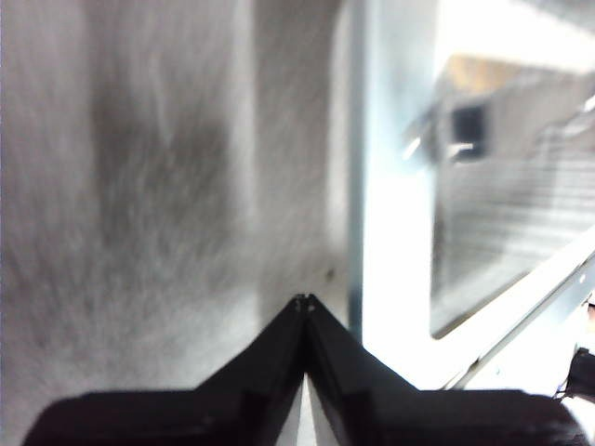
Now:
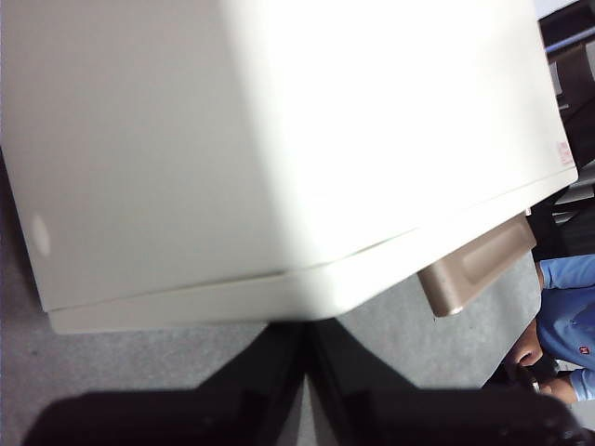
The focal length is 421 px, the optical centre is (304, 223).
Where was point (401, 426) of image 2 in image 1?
on the gripper
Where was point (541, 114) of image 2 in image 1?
out of view
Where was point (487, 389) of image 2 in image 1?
on the gripper
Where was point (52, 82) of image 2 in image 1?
out of view
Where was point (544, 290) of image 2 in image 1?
out of view
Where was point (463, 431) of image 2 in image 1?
on the gripper
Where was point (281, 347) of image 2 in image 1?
on the gripper
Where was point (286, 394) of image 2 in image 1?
on the gripper
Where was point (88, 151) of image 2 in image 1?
out of view
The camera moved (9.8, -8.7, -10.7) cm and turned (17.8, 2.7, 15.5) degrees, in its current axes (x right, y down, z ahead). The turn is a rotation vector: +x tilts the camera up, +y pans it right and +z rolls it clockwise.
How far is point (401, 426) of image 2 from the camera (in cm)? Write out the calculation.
Same point in image 1: it moves with the camera, so can't triangulate
Depth ≈ 5.2 cm
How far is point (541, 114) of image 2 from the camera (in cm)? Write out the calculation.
Same point in image 1: out of view, so can't triangulate
Depth ≈ 23.5 cm
